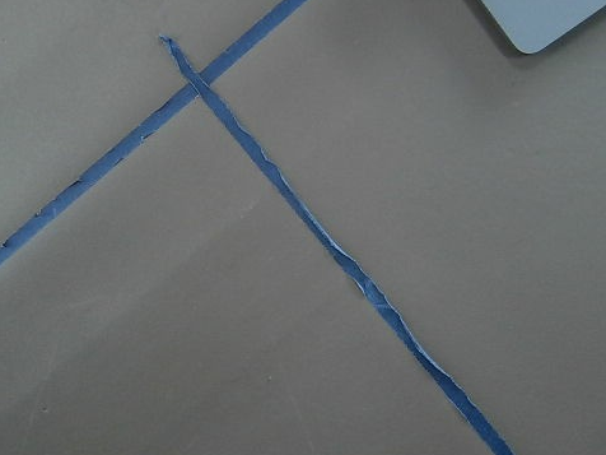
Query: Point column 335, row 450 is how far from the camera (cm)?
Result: 37.5 centimetres.
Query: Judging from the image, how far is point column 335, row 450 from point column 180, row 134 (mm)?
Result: 220 millimetres.
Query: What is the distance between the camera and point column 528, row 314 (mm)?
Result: 365 millimetres.
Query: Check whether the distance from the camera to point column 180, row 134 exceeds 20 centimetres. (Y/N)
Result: Y.
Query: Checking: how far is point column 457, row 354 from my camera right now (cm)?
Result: 36.9 centimetres.
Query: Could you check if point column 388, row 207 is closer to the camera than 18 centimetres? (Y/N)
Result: N.
